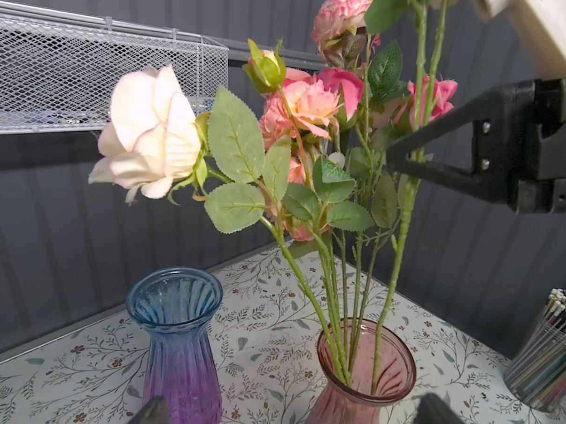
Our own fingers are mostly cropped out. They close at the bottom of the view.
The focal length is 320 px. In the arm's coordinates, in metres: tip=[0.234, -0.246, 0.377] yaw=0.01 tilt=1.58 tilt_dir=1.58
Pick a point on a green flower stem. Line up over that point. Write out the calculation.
Green flower stem: pixel (275, 232)
Where the gripper would land: below the image
Offset right in the image ≈ -0.008 m
Offset up in the image ≈ 0.180 m
Image right, in the arm's axes = (cos(yaw), sin(yaw)) = (cos(0.01), sin(0.01)) = (1.000, 0.010)
Image up, in the arm's axes = (-sin(yaw), cos(yaw)) = (-0.010, 1.000)
Move = offset right · image right + offset up · image up = -0.008 · (1.000, 0.010) + 0.180 · (-0.010, 1.000) = (-0.010, 0.180) m
New position = tip + move = (0.234, -0.246) + (-0.010, 0.180) = (0.224, -0.066) m
Distance to move = √((-0.010)² + 0.180²) = 0.180 m
Lined up before the move (within 0.02 m)? 0.180 ≥ 0.02, so no
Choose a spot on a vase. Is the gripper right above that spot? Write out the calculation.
Vase: pixel (174, 300)
Where the gripper would land: below the image
Offset right in the image ≈ -0.124 m
Offset up in the image ≈ 0.255 m
Image right, in the arm's axes = (cos(yaw), sin(yaw)) = (cos(0.01), sin(0.01)) = (1.000, 0.010)
Image up, in the arm's axes = (-sin(yaw), cos(yaw)) = (-0.010, 1.000)
Move = offset right · image right + offset up · image up = -0.124 · (1.000, 0.010) + 0.255 · (-0.010, 1.000) = (-0.127, 0.254) m
New position = tip + move = (0.234, -0.246) + (-0.127, 0.254) = (0.107, 0.008) m
Distance to move = √((-0.127)² + 0.254²) = 0.284 m
Lined up (within 0.02 m)? 0.284 ≥ 0.02, so no
